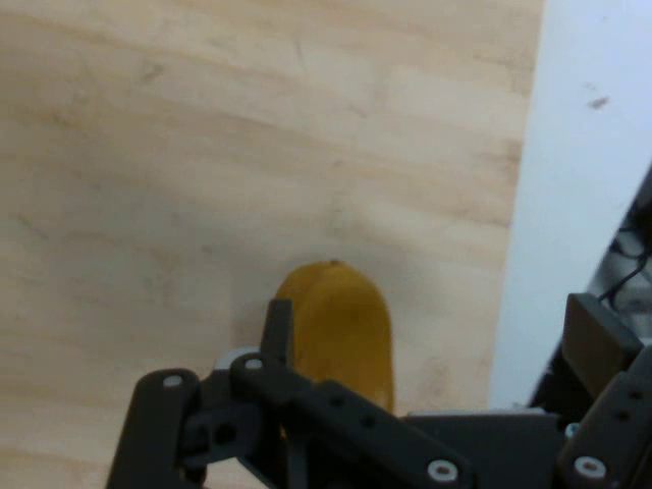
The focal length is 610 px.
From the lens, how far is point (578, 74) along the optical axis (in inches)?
14.09

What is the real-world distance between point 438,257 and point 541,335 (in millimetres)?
75

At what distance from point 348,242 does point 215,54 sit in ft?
0.382

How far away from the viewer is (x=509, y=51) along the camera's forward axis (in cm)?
34.1

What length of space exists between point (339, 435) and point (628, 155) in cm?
31.3

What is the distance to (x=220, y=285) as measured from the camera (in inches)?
11.48

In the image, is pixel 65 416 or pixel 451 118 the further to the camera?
pixel 451 118

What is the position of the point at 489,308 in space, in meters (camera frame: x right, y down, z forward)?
(0.082, 0.033, 0.313)

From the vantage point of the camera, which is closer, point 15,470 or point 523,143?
point 15,470

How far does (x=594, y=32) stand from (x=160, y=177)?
26.2 centimetres

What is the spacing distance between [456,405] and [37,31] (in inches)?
10.72

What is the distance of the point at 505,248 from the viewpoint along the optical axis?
0.319 meters

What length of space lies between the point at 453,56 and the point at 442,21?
0.020m

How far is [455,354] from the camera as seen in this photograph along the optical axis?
30.7cm

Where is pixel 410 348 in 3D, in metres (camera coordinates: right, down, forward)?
(0.041, 0.052, 0.304)

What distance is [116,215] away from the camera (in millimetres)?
289

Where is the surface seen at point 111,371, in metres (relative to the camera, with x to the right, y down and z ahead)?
(-0.096, 0.057, 0.278)

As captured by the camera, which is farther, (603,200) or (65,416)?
(603,200)

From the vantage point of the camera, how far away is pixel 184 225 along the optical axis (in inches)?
11.56

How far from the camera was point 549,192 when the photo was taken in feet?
1.132

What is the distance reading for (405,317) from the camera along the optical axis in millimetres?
305
